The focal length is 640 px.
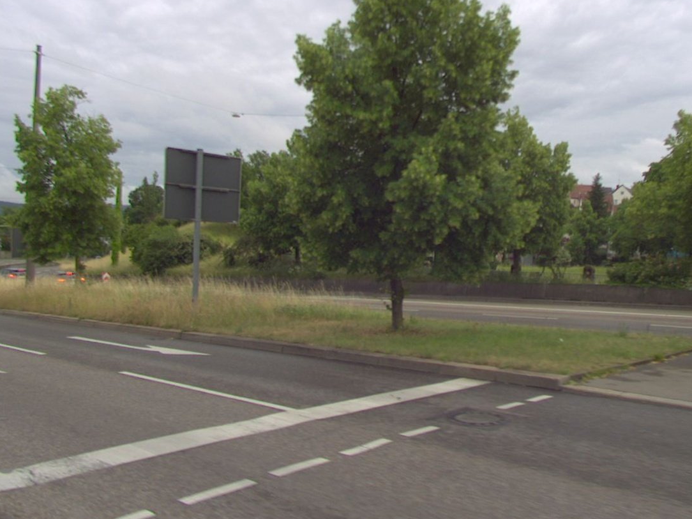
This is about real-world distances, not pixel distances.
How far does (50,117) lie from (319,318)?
47.4 ft

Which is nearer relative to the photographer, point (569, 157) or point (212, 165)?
point (212, 165)

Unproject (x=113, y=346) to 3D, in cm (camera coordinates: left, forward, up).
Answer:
(493, 1404, -180)

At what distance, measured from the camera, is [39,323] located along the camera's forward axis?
67.9ft

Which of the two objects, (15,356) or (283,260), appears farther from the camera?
(283,260)

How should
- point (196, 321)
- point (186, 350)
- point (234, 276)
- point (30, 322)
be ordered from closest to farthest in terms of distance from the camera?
point (186, 350) < point (196, 321) < point (30, 322) < point (234, 276)

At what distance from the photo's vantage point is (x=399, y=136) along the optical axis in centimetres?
1267

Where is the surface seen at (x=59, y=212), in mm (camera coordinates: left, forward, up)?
(10746, 24949, 1709)

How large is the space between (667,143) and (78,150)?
84.9 ft

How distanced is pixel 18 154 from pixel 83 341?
12.9 meters

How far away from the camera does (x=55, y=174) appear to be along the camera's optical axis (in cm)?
2578

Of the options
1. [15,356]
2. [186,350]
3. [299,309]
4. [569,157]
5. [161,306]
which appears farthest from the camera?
[569,157]

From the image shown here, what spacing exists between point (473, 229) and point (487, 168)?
1.44 m

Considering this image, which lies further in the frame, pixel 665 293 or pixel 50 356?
pixel 665 293

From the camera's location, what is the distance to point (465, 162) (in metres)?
12.2

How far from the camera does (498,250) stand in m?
13.7

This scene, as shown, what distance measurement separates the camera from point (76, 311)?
2097cm

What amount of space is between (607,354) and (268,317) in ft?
29.4

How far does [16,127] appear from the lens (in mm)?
24581

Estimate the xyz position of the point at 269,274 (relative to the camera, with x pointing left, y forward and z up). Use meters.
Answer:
(5.83, 49.80, -1.10)

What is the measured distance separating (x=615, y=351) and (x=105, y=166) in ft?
66.6

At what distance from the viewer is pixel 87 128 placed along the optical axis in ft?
83.1

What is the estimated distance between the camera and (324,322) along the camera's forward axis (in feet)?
59.7
